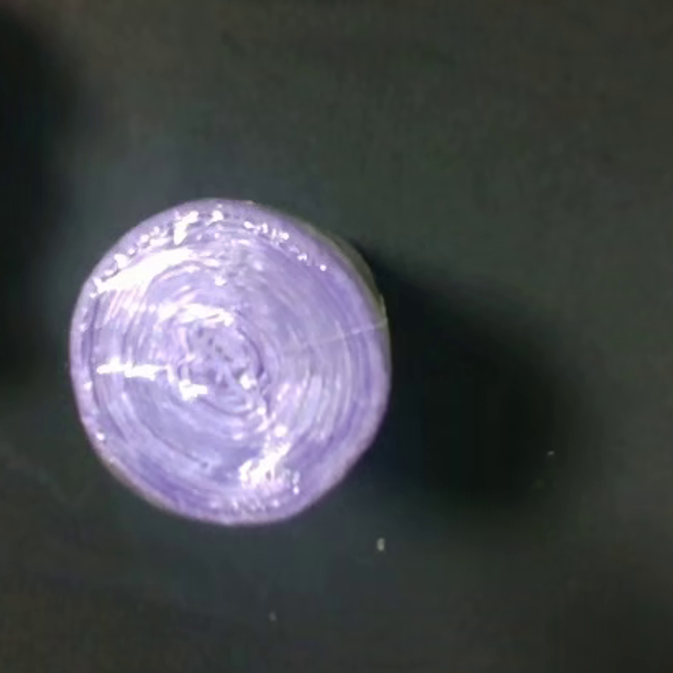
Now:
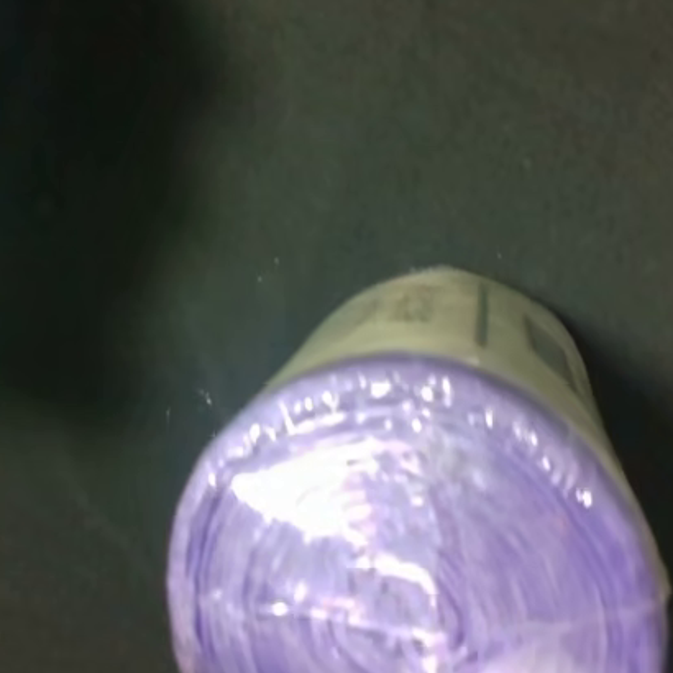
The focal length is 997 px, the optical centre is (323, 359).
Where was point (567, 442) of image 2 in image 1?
[307, 234]
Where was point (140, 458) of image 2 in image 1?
[48, 407]
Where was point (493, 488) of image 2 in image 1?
[267, 268]
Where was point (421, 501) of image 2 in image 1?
[223, 282]
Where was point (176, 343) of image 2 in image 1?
[66, 311]
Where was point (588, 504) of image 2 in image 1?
[324, 268]
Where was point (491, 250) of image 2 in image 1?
[296, 206]
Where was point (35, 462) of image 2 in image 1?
out of view
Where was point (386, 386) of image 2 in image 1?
[194, 215]
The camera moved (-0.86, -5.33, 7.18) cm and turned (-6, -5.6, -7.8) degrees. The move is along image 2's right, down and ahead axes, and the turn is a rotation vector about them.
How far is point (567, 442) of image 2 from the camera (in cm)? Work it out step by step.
Match in image 1: (307, 234)
Lens distortion: small
With the camera's turn undone = (307, 234) rotated by (6, 5.6, 7.8) degrees = (430, 131)
Shift in y = 131 - 442 = -311 px
Pixels from centre = 131 - 359 = -228 px
Depth = (focal length * move down - pixels from centre * move ahead) / shift = (997 * (-5.33) - (-228) * 7.18) / (-311) = (-5314.01 - (-1637.04)) / (-311) = -3676.97 / (-311) = 11.8 cm
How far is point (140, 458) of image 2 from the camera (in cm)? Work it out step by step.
Match in image 1: (48, 407)
Lens distortion: small
With the camera's turn undone = (48, 407) rotated by (6, 5.6, 7.8) degrees = (153, 272)
Shift in y = 272 - 458 = -186 px
Pixels from centre = 272 - 359 = -87 px
Depth = (focal length * move down - pixels from centre * move ahead) / shift = (997 * (-5.33) - (-87) * 7.18) / (-186) = (-5314.01 - (-624.66)) / (-186) = -4689.35 / (-186) = 25.2 cm
